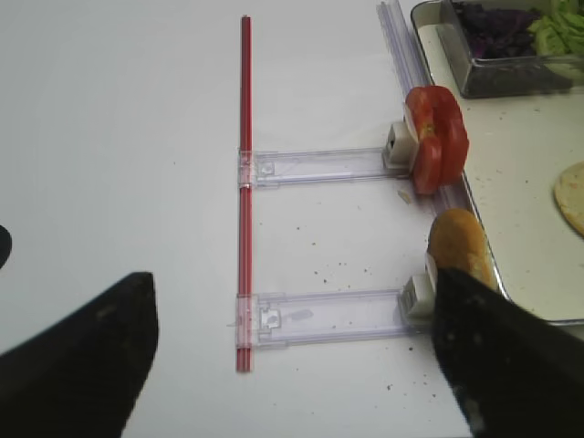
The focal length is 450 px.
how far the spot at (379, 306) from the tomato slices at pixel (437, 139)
roughly 13.3 cm
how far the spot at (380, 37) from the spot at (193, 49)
roughly 20.9 cm
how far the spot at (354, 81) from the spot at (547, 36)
roughly 18.8 cm
